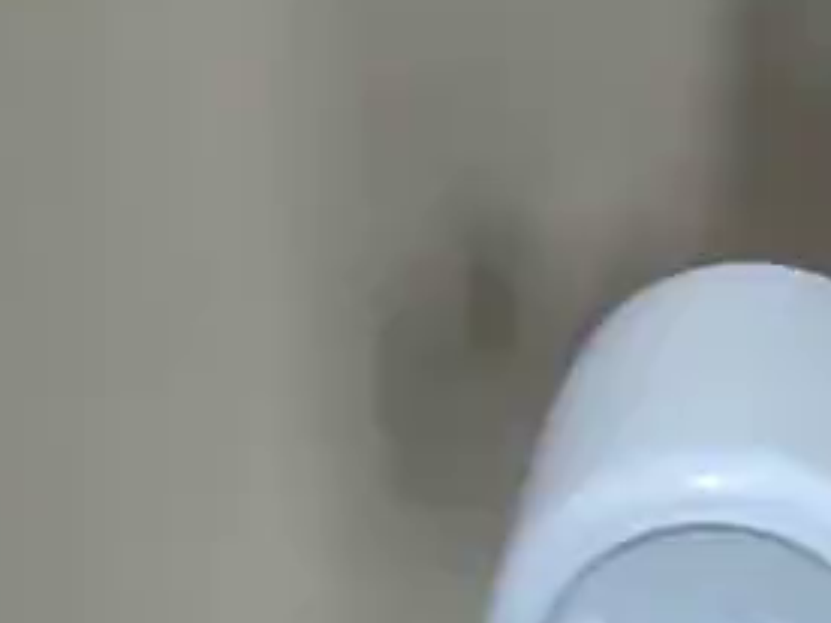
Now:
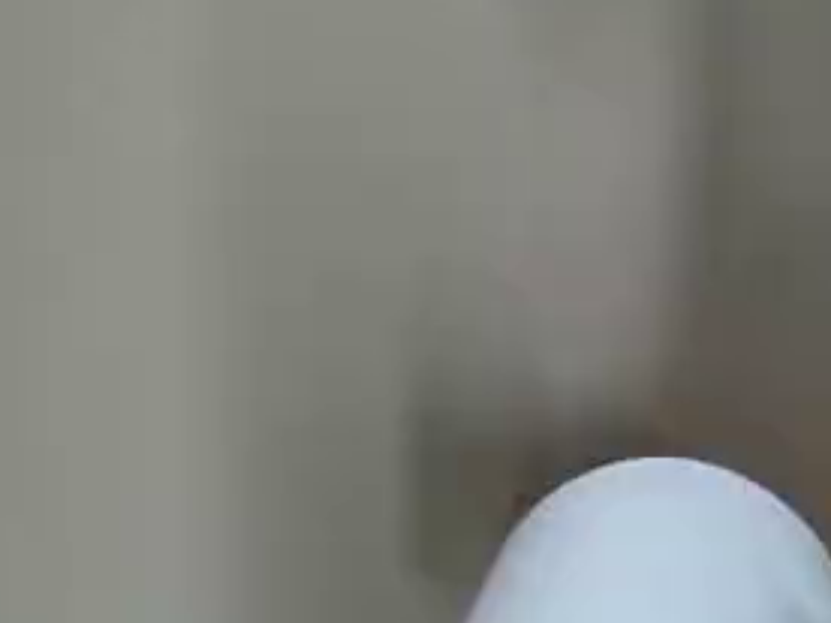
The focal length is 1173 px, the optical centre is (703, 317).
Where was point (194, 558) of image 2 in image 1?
[286, 309]
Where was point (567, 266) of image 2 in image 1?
out of view
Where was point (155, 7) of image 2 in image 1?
out of view
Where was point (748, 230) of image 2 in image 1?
out of view
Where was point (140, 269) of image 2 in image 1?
[211, 10]
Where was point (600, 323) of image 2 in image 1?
[692, 47]
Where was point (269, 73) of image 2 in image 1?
out of view
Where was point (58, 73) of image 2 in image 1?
out of view
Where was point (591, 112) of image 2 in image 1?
out of view
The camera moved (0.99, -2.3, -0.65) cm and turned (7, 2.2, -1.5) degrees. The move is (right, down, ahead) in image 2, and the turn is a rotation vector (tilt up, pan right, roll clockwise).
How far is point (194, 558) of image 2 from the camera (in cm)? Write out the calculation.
In image 1: (286, 309)
Lens distortion: small
With the camera's turn undone = (286, 309) rotated by (-7, -2.2, 1.5) degrees = (230, 442)
Parallax in y = 442 - 558 = -116 px
Pixels from centre = 442 - 317 = 125 px
Depth = (focal length * move down - pixels from centre * move ahead) / parallax = (1173 * (-2.3) - 125 * (-0.65)) / (-116) = (-2697.9 - (-81.25)) / (-116) = -2616.65 / (-116) = 22.6 cm
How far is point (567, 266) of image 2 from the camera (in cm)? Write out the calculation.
In image 1: out of view, so can't triangulate
Estimated depth ≈ 21.2 cm
